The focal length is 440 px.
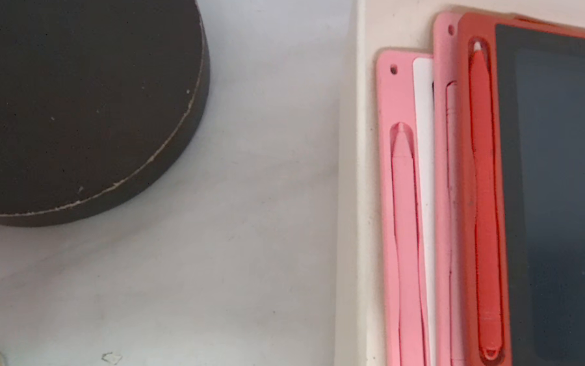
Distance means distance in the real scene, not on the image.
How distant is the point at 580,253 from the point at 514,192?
0.106 feet

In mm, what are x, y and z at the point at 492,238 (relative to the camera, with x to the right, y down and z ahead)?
(72, 19, 149)

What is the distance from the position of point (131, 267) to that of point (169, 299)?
0.059ft

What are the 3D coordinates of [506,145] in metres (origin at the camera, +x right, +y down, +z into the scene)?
(0.081, -0.013, 0.157)

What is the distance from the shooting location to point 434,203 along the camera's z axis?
162mm

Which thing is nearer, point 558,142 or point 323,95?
point 558,142

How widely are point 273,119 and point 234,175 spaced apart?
2.8 centimetres

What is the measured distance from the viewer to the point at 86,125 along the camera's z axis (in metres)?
0.161

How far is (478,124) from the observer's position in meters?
0.158

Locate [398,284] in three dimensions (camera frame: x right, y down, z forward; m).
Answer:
(0.040, 0.035, 0.157)

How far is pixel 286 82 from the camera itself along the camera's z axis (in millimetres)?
192

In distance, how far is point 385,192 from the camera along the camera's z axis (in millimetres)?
166

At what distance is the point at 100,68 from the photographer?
0.546 ft

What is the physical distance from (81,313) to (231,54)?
0.362 ft

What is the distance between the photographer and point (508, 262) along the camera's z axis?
0.481ft

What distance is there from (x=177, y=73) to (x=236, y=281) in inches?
2.96

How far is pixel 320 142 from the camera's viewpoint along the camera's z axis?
18.6 centimetres

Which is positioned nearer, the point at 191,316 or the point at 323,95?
the point at 191,316

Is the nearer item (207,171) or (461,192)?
(461,192)

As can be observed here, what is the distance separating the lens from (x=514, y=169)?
0.507 ft

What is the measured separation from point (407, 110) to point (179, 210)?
0.096 meters
